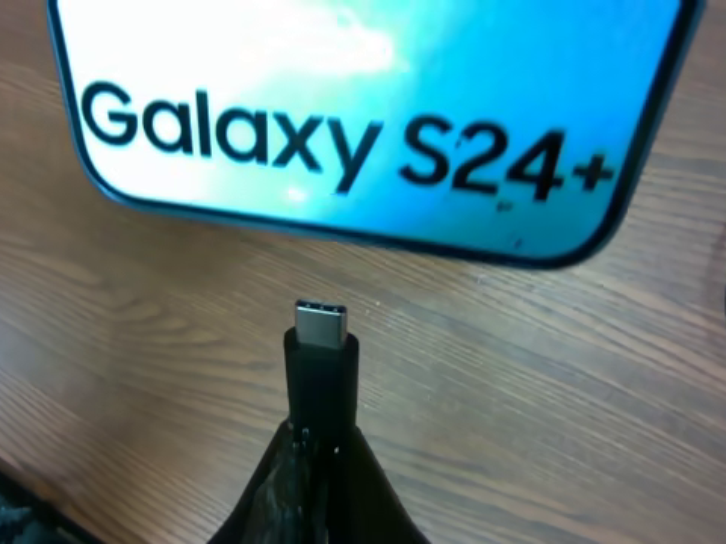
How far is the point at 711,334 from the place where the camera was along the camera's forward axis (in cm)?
34.8

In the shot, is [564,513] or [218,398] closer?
[564,513]

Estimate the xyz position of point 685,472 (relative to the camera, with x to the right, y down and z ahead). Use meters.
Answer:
(0.215, 0.134, 0.340)

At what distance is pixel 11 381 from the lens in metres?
0.449

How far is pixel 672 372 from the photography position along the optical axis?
1.146ft

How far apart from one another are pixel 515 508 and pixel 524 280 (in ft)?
0.539

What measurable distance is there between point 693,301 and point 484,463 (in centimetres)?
18.5

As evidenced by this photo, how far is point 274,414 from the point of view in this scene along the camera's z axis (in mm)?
398

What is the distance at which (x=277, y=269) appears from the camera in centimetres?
41.3

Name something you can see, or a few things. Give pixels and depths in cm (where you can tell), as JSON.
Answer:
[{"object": "phone", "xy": [368, 106]}, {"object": "charger", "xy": [321, 370], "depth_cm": 8.3}]

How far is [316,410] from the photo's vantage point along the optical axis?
0.281 ft

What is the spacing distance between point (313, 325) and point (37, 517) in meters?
0.467

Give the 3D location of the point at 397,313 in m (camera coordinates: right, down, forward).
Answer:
(0.026, 0.033, 0.389)

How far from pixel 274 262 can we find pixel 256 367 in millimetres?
90

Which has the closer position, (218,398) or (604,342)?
(604,342)

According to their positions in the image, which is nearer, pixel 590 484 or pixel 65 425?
pixel 590 484

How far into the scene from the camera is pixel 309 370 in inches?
3.29

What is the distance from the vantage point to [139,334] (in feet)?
1.410
